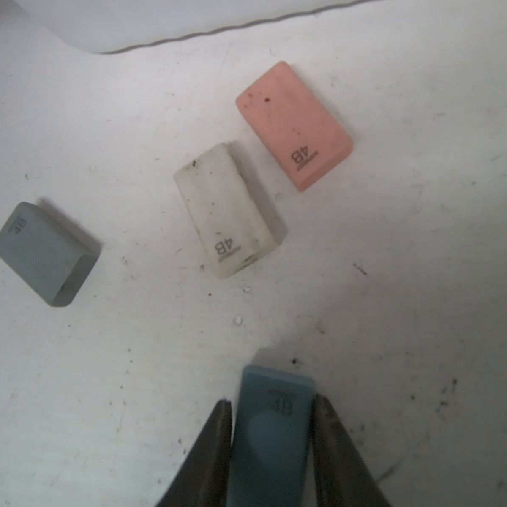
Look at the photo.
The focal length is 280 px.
If the grey eraser near [46, 254] were pushed sideways toward the image's nearest edge, would it go right or left? -> Left.
If the grey eraser near [46, 254] were pushed a little toward the left edge of the frame, would it get farther from the centre? -> Yes.
